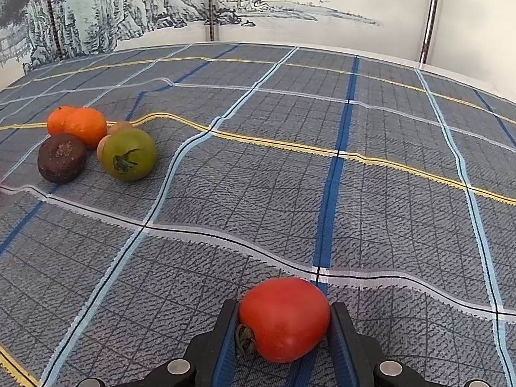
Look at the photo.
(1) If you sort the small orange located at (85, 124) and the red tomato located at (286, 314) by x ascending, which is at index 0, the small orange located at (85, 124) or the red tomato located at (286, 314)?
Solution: The small orange
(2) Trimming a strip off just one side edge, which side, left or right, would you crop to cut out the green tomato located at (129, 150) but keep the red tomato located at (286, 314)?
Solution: Left
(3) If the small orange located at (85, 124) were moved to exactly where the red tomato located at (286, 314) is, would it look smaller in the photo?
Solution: No
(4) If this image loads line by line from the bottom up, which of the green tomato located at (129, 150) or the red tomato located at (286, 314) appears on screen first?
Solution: The red tomato
